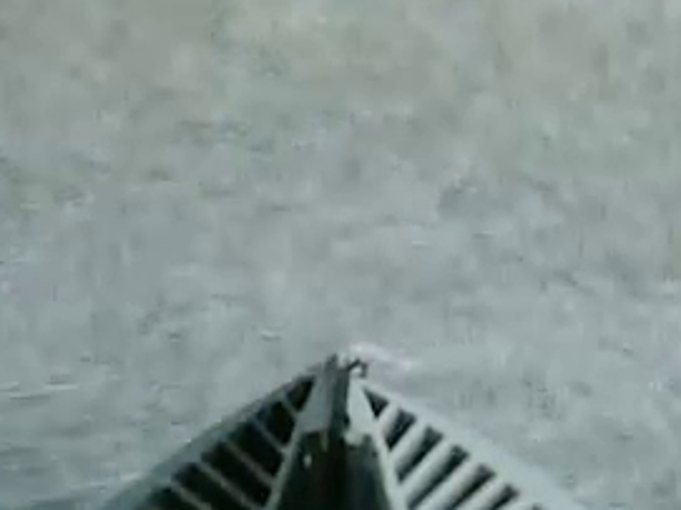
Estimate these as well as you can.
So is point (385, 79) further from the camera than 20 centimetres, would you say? Yes
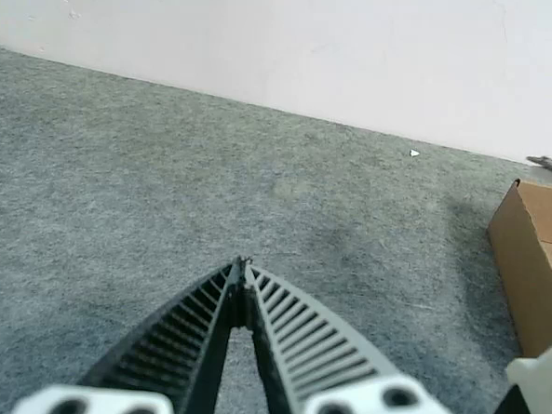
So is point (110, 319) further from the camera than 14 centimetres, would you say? Yes
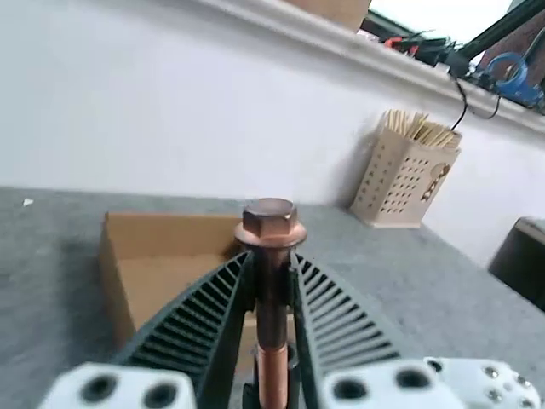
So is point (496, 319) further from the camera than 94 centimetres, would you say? No
